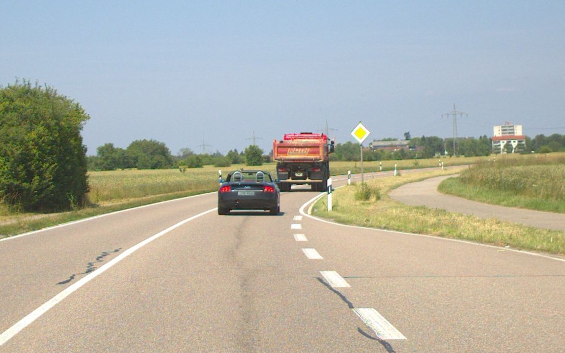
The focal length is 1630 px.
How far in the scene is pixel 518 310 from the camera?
16970 mm

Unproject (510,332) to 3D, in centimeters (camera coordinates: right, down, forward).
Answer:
(207, 142, 1488)

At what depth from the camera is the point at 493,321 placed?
15919 millimetres

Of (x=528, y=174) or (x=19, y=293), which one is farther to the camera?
(x=528, y=174)

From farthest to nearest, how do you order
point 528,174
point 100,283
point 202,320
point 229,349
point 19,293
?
point 528,174, point 100,283, point 19,293, point 202,320, point 229,349

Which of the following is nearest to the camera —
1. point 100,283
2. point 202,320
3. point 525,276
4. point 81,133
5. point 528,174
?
point 202,320

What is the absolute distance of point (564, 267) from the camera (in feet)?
78.8

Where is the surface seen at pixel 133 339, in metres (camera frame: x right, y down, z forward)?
(-1.29, 1.40, 13.99)

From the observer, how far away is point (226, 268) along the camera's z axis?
23.7 metres

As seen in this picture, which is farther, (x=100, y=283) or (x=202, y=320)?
(x=100, y=283)

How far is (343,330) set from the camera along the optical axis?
49.1ft

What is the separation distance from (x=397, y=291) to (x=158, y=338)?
5.88 m

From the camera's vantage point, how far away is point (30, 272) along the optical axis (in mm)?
22496

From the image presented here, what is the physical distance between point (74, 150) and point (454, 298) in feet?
185

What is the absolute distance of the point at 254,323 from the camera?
15.7 metres

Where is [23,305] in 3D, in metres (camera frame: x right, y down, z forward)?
(-2.74, 1.36, 17.14)

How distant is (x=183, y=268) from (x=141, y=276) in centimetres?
204

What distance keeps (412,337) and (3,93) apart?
60.6m

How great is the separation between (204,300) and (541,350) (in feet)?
18.0

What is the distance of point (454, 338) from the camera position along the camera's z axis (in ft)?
47.4

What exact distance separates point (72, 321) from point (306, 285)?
527 cm

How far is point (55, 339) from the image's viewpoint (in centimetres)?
1393

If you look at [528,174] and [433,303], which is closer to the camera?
[433,303]
